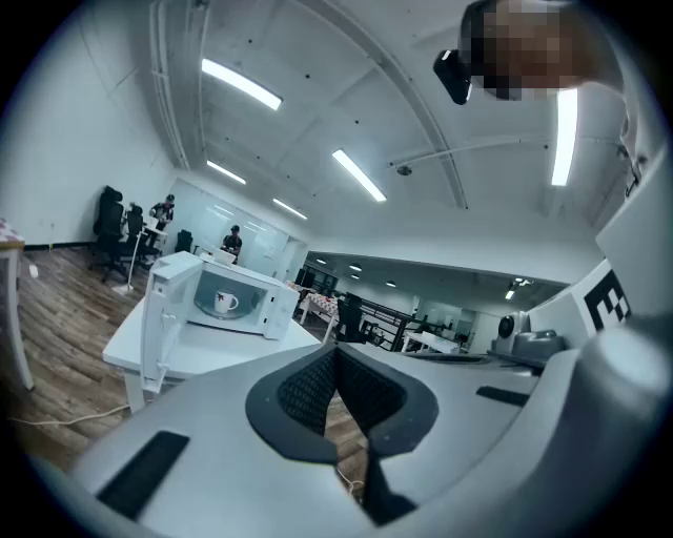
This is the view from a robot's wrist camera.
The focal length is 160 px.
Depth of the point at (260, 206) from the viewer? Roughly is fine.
5.2 metres
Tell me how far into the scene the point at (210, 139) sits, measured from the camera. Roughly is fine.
3.1 metres
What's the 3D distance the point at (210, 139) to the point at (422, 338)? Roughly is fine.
7.3 metres
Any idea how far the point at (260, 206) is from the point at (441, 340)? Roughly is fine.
6.6 metres
